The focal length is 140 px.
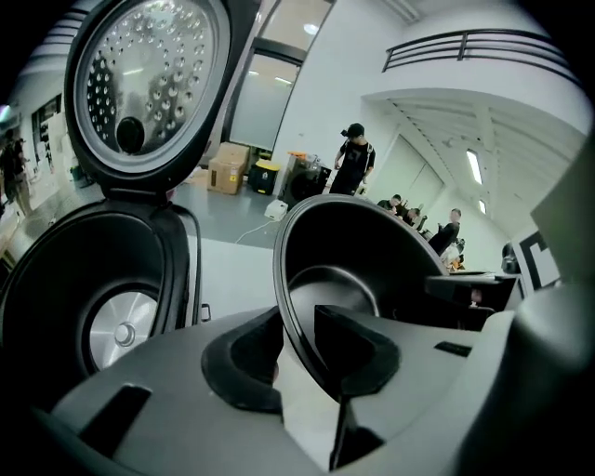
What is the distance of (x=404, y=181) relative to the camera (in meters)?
3.193

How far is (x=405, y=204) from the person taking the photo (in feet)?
10.979

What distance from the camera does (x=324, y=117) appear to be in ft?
6.649

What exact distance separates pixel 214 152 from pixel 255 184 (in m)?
1.126

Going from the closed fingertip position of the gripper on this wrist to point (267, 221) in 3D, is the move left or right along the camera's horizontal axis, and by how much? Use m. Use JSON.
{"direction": "left", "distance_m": 0.424}

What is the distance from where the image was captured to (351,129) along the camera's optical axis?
130.1cm

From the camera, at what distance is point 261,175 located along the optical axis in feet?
7.296

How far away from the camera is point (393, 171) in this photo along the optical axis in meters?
2.942

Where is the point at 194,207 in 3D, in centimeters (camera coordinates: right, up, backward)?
(-136.2, 38.9, -158.6)

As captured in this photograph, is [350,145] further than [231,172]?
No

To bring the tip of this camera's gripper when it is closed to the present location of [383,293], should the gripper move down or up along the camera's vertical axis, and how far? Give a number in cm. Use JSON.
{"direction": "down", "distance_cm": 2.7}

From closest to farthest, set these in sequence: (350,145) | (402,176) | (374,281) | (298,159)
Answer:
(374,281) → (350,145) → (298,159) → (402,176)

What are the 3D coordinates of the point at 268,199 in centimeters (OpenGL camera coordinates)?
(-51.9, 65.8, -235.7)

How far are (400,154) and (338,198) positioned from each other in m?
4.010

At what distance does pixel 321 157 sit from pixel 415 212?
2.432m

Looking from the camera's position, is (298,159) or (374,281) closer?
(374,281)

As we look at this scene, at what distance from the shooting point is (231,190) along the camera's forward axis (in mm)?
2011

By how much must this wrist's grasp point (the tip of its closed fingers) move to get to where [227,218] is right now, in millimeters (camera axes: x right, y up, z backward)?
(-899, 296, -1537)

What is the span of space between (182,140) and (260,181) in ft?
7.950

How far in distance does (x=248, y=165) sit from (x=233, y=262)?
9.430ft

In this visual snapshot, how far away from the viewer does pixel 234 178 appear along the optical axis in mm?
1915

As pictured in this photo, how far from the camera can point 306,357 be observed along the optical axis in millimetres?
77

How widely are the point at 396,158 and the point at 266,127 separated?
3.025 metres

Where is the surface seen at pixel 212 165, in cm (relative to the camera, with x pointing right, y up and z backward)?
(-125.1, 104.4, -173.4)

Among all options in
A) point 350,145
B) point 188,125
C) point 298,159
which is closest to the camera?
point 188,125

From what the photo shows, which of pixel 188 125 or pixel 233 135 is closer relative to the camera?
pixel 188 125

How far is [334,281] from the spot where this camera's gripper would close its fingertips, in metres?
0.089
